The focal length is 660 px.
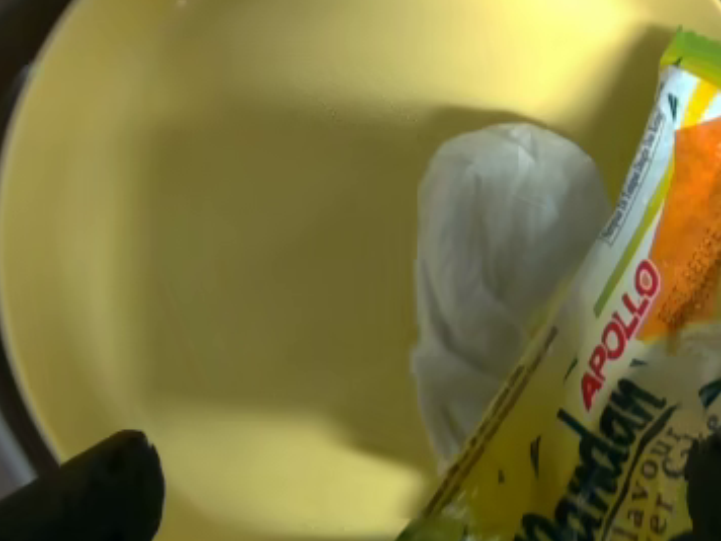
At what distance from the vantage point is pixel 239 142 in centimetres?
17.9

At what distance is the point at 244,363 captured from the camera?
173mm

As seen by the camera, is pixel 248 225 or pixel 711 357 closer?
pixel 711 357

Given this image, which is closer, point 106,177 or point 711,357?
point 711,357

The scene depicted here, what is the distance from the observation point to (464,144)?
0.143m

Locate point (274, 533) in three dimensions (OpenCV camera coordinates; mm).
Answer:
(-20, 63, 164)

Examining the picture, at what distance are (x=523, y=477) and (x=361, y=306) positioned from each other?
0.208ft

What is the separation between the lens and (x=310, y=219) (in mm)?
174

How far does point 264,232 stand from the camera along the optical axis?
0.176 metres

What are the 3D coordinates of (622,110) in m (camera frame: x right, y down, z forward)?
(0.066, -0.040, 0.158)

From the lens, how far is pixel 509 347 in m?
0.132

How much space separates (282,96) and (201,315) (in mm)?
62

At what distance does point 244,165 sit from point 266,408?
2.51 inches

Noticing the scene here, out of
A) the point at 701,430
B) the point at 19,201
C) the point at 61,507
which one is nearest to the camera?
the point at 61,507

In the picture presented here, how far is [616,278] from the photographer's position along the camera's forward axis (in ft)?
0.413

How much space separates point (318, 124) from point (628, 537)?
0.121 m

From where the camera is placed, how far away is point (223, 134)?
0.591 ft

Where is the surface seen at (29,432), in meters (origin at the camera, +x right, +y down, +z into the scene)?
(-0.086, 0.042, 0.181)

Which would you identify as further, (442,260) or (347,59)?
(347,59)

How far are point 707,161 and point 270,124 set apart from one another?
0.109 meters

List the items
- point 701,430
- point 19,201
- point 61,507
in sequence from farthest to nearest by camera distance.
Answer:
point 19,201, point 701,430, point 61,507

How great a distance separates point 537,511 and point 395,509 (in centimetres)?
4.7

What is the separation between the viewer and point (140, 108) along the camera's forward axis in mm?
179
